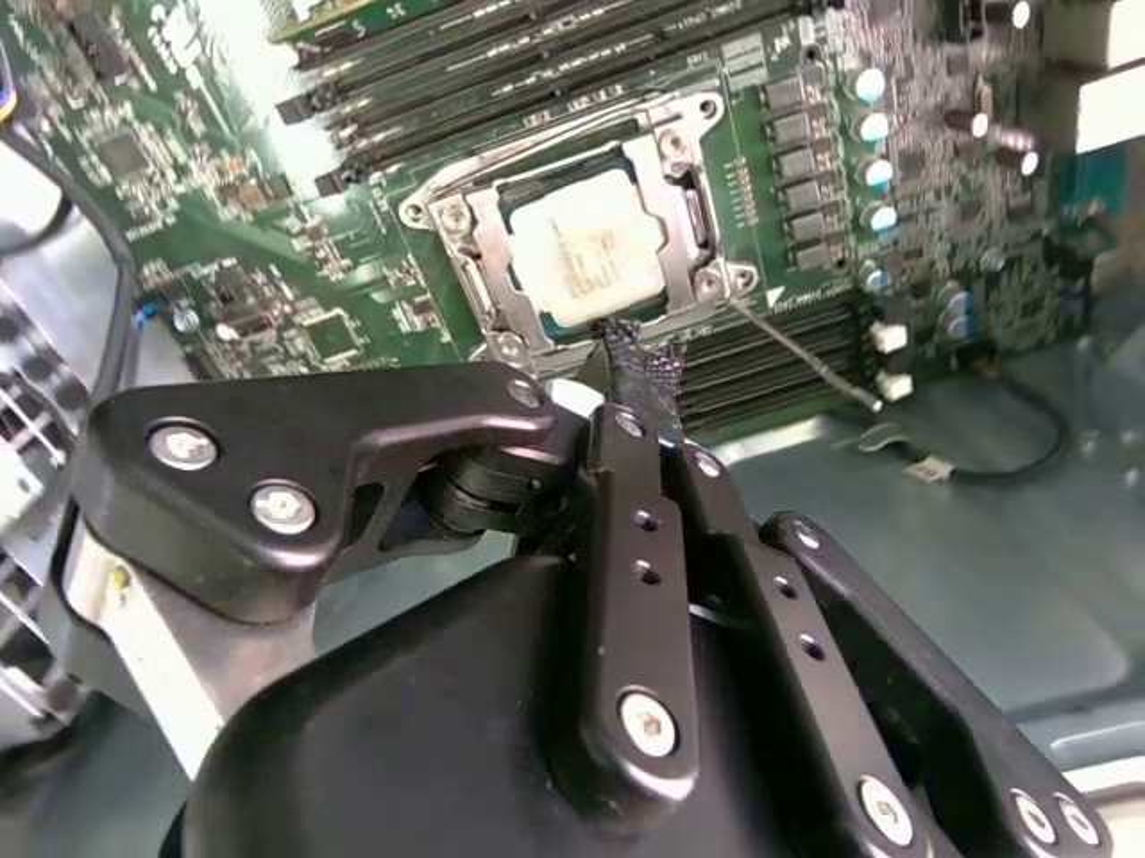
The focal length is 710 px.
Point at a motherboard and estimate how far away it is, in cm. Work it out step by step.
Position in the image: (344, 183)
Endpoints: (115, 218), (1081, 218)
Size in the image = 1081 − 115 = 966 px
Real size ≈ 30.8 cm
Depth = focal length × real size ÷ size in the image = 710 × 30.8 ÷ 966 = 22.6 cm
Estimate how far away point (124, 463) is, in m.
0.066
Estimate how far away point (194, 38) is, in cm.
19.4
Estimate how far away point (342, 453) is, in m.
0.081
